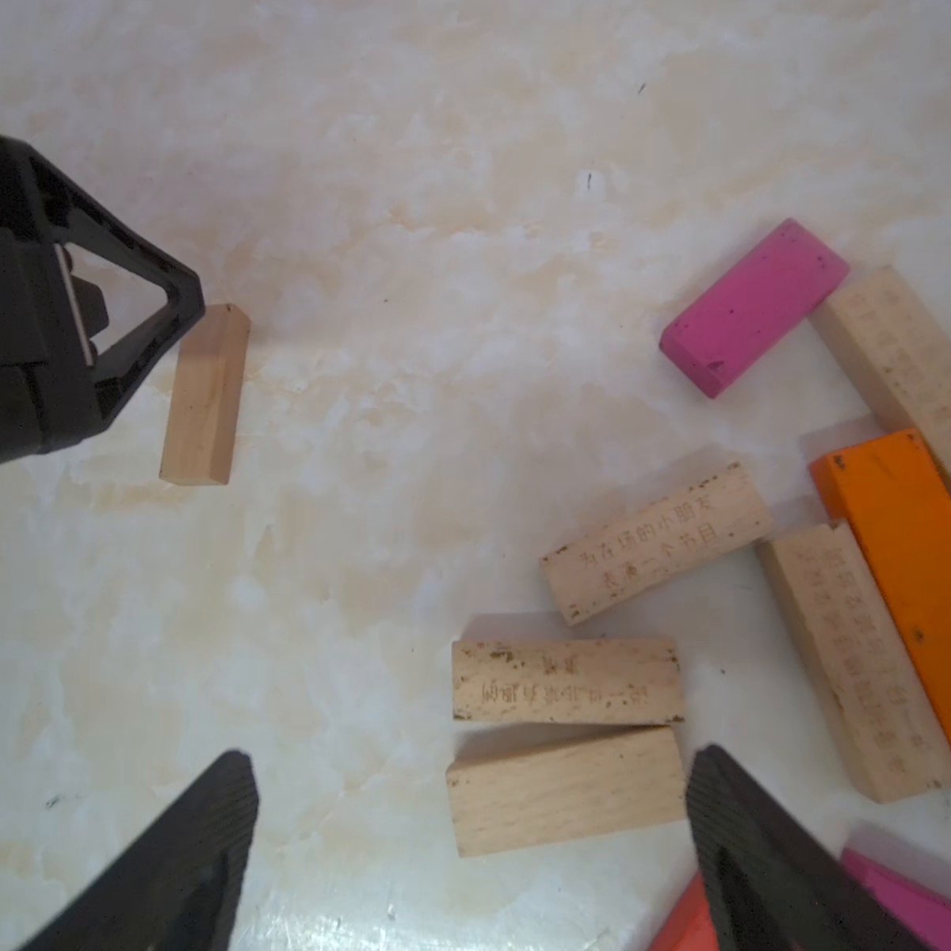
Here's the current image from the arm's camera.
1. Robot self-check: advance 9.6 cm in gripper direction; still short of the magenta block located at (788, 275)? (yes/no)
yes
2. Robot self-check: advance 20 cm in gripper direction; still short of the orange block located at (877, 480)? (yes/no)
no
3. Robot self-check: advance 11 cm in gripper direction; still short of the plain wooden block located at (608, 784)? (yes/no)
no
4. Is the magenta block located at (788, 275) to your left, gripper-wise? (yes/no)
no
5. Compared with the jaws, is the orange block located at (877, 480) on the left or the right?
right
6. With respect to the gripper, is the plain wooden block located at (608, 784) located on the left or on the right?
right
